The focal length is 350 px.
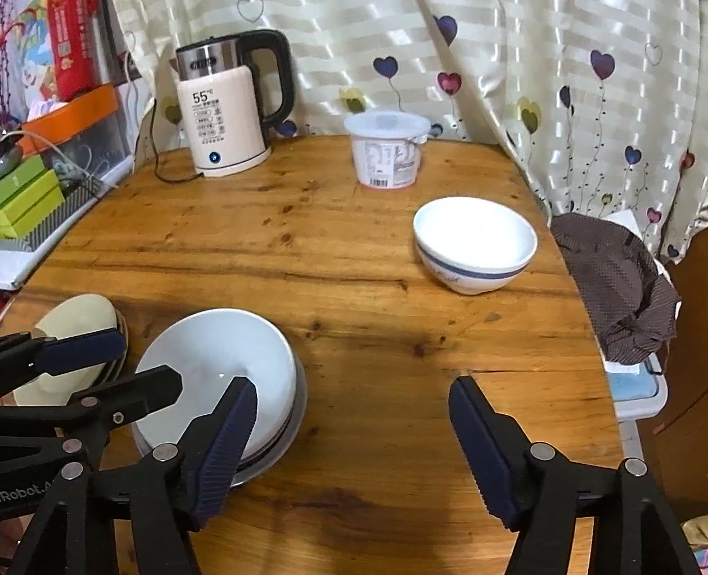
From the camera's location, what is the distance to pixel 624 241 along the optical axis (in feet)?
1.82

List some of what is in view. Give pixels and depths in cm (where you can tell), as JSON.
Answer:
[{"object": "heart-patterned curtain", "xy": [464, 12], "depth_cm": 40.3}, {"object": "black handle", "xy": [283, 77], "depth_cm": 47.9}, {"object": "white lidded plastic tub", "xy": [388, 149], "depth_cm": 41.4}, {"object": "blue band", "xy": [477, 274]}]

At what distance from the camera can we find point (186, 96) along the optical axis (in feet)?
1.46

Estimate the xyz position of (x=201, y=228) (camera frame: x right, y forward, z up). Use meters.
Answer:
(-0.203, 0.425, 0.079)

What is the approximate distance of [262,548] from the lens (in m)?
0.17

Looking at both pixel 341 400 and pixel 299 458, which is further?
pixel 341 400

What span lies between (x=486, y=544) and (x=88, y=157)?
3.163 feet

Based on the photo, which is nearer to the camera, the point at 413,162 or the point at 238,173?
the point at 413,162

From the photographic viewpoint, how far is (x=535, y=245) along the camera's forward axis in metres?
0.27

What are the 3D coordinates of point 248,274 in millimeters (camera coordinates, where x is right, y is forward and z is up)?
(-111, 351, 14)

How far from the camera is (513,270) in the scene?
0.834 feet

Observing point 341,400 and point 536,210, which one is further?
point 536,210

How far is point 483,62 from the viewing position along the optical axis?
44.9 cm

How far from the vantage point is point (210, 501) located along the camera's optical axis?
0.217 feet

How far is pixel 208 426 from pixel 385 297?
9.71 inches

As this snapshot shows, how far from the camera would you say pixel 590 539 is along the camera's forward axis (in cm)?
14.4

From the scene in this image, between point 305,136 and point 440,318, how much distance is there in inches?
20.52

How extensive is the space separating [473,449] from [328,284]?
0.26 meters
